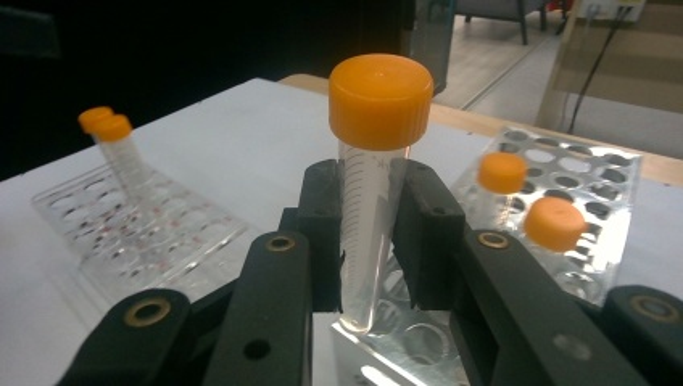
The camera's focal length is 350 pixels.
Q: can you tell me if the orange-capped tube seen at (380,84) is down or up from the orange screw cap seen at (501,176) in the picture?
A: up
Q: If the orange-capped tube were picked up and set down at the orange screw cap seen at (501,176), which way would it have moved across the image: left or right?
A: right
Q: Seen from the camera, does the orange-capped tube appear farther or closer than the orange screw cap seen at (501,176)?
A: closer
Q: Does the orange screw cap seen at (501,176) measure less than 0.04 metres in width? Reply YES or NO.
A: YES
